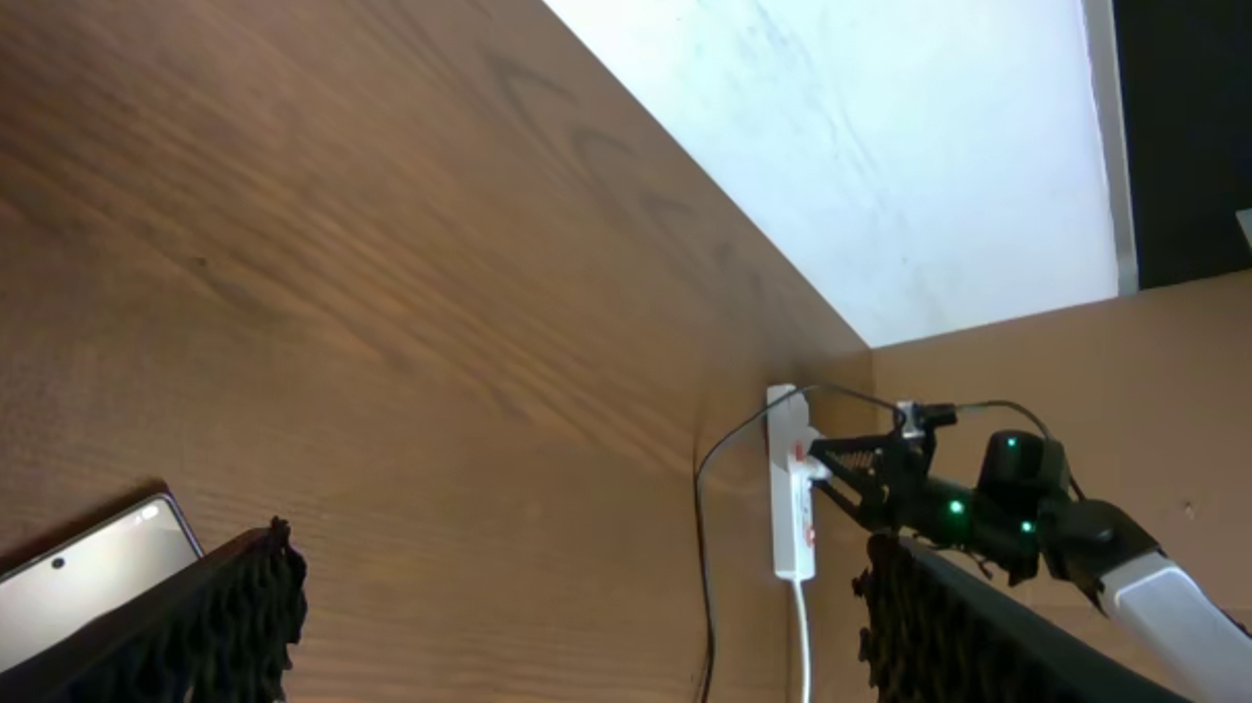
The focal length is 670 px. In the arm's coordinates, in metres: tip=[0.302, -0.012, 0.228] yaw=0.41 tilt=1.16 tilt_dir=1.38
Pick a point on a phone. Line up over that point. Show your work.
Phone: pixel (3, 623)
Going straight down, the gripper lands at: (46, 588)
Error right in the picture: about -0.008 m
Error up in the picture: about -0.011 m
Picture right, in the arm's axes = (cos(yaw), sin(yaw)) = (cos(0.41), sin(0.41)) = (0.917, 0.399)
Picture up, in the arm's axes = (-sin(yaw), cos(yaw)) = (-0.399, 0.917)
Move = error right * picture right + error up * picture up = -0.008 * (0.917, 0.399) + (-0.011) * (-0.399, 0.917) = (-0.003, -0.013) m
Goal = tip + move = (0.302, -0.012) + (-0.003, -0.013) = (0.299, -0.025) m
Distance to move = sqrt((-0.003)^2 + (-0.013)^2) = 0.013 m
Lined up already (within 0.02 m)? 0.013 < 0.02, so yes
